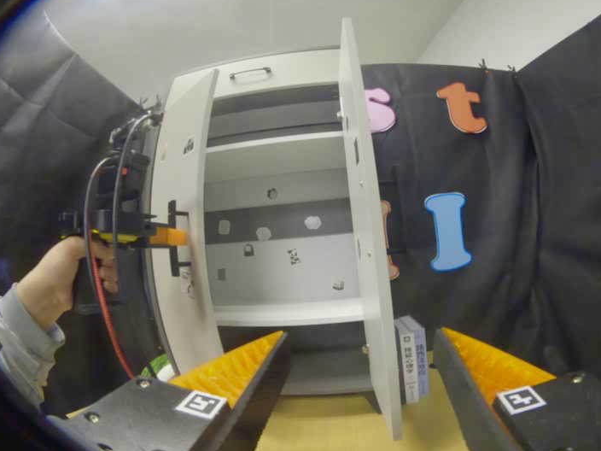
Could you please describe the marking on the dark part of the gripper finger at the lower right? It has a white square label with a black pattern that includes a white cross-like shape.
I want to know how far the white shoe cabinet at [277, 82] is from the camera. (in centimetres) 61.0 centimeters.
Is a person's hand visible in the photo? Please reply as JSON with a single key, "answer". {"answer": "yes"}
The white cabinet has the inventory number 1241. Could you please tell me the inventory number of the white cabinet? It's 1241.
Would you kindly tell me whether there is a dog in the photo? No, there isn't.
